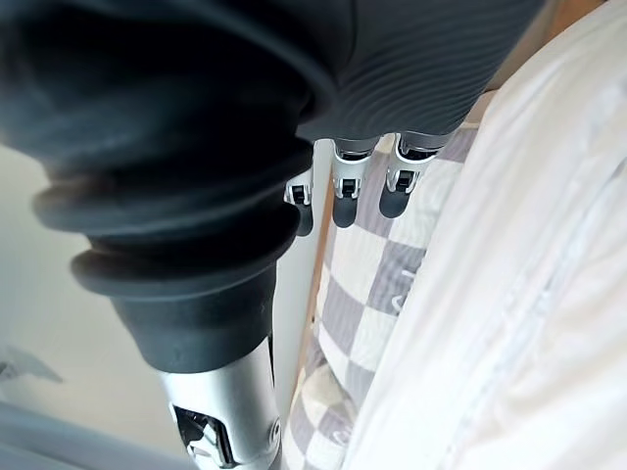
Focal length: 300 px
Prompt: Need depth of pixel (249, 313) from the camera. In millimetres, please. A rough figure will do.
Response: I'd estimate 63 mm.

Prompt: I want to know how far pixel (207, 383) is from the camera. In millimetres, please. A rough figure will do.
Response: 65 mm from the camera.

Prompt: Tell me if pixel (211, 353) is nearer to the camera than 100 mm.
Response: yes

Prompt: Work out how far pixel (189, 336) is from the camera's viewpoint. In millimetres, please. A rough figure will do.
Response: 59 mm or so.

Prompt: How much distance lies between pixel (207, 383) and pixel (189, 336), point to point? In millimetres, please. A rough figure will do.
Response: Roughly 13 mm in a straight line.

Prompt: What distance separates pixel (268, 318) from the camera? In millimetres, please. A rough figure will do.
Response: 72 mm.

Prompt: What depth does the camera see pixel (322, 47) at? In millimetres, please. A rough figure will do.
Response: Somewhere near 55 mm.

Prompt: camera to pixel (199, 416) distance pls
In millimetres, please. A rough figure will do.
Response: I'd say 68 mm.

